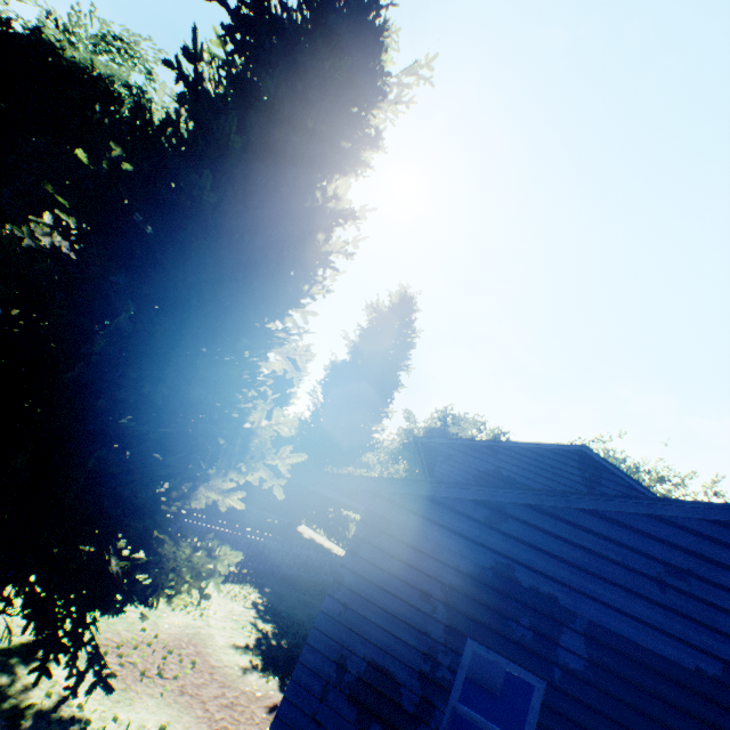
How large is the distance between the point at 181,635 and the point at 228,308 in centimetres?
826

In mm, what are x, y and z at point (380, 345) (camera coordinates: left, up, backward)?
(-1484, 1924, -35188)

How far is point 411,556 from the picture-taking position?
5.70 m

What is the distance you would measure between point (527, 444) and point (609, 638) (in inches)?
424

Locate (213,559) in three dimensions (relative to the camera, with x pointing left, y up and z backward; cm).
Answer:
(233, -300, -562)

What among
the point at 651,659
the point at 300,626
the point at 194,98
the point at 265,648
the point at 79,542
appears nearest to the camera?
the point at 79,542

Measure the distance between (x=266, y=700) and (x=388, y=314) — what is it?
97.5ft

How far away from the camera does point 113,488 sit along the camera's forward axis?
448cm

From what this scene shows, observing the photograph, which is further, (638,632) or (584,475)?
(584,475)

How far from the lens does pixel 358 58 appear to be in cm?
866

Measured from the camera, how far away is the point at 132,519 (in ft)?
14.0

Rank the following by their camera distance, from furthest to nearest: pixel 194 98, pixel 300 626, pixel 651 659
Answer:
pixel 300 626, pixel 194 98, pixel 651 659

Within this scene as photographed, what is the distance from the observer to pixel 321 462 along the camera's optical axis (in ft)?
108

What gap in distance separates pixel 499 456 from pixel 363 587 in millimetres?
11431

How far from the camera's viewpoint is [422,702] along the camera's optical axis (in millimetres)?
4926

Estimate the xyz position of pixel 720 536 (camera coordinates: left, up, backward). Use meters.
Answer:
(-4.94, -2.39, -5.08)

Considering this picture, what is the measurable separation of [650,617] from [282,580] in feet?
50.3

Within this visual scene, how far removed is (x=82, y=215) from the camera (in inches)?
220

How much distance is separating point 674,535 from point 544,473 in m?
10.4

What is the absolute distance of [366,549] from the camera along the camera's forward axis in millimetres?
5867

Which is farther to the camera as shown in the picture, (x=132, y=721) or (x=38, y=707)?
(x=132, y=721)

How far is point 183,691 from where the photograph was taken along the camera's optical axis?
6938 mm
